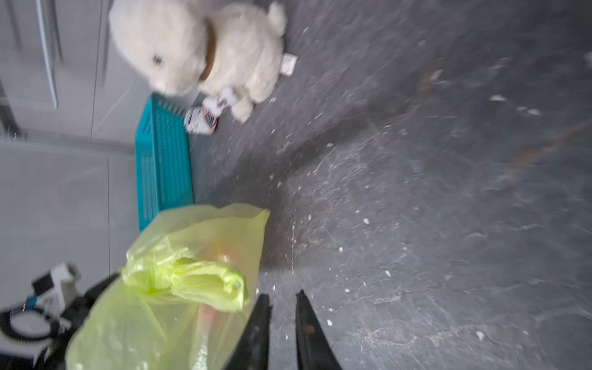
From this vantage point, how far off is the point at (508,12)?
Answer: 16.8 cm
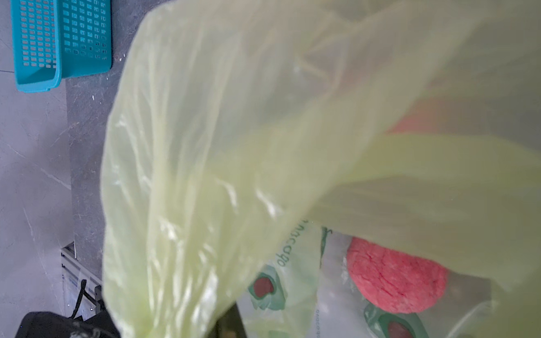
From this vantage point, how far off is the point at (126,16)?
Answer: 41.5 cm
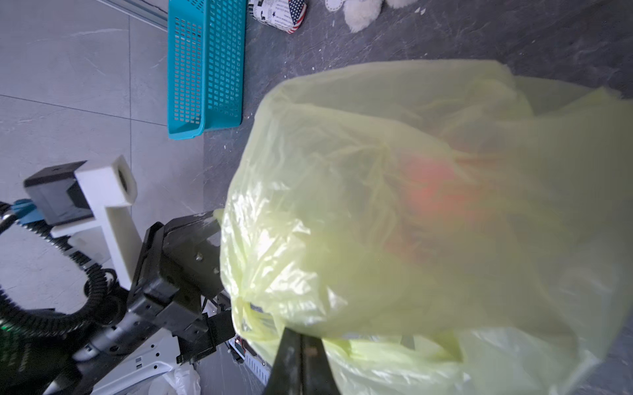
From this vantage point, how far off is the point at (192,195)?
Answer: 76.8 cm
